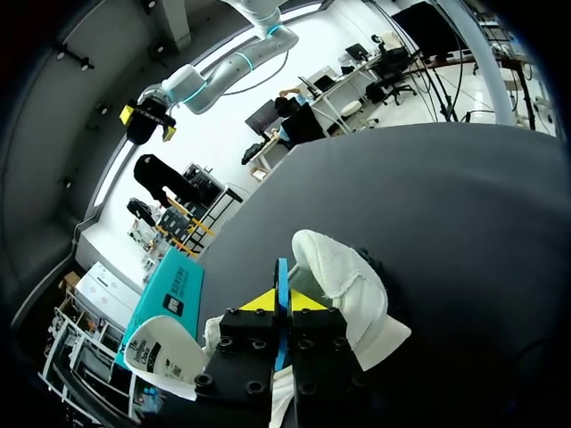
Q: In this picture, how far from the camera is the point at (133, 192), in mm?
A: 2547mm
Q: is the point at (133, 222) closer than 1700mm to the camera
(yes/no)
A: no
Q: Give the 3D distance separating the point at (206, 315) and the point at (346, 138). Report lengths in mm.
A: 611mm
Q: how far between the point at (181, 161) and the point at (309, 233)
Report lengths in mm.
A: 3216mm
